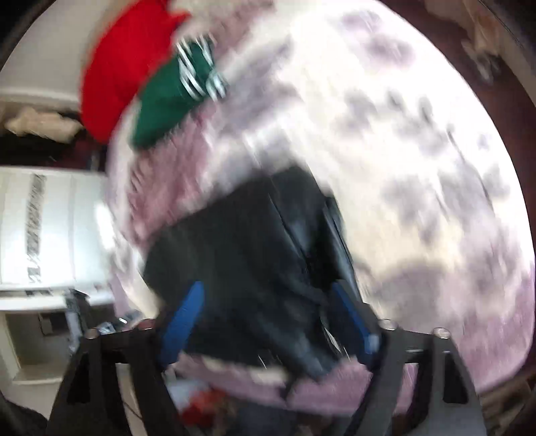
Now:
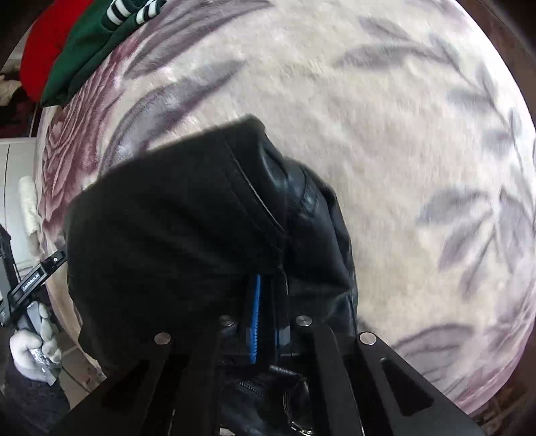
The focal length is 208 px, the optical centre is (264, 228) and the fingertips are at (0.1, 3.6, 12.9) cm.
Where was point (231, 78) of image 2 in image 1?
[280, 142]
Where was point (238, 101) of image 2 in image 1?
[285, 155]
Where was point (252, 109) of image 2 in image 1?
[292, 158]
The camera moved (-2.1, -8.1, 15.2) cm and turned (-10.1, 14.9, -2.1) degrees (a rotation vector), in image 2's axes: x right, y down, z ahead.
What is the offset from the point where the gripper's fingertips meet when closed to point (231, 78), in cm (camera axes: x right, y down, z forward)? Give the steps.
In image 1: (280, 142)
Lens distortion: too large to triangulate
Depth by eye ~ 14.0 cm
Right of the camera ~ -2.8 cm
Down from the camera ~ -12.6 cm
From the fingertips = (right, down, depth) - fingertips = (-2.8, -12.6, 14.0) - (0.1, 3.6, 12.9) = (-2.9, -16.2, 1.1) cm
Would the fingertips close on that exact spot? no
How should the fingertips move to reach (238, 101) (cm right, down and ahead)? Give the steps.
In image 1: (285, 155)
Lens distortion: too large to triangulate
Depth by eye ~ 14.3 cm
Right of the camera ~ -2.1 cm
Down from the camera ~ -10.1 cm
From the fingertips = (right, down, depth) - fingertips = (-2.1, -10.1, 14.3) - (0.1, 3.6, 12.9) = (-2.2, -13.7, 1.4) cm
Would the fingertips close on that exact spot? no
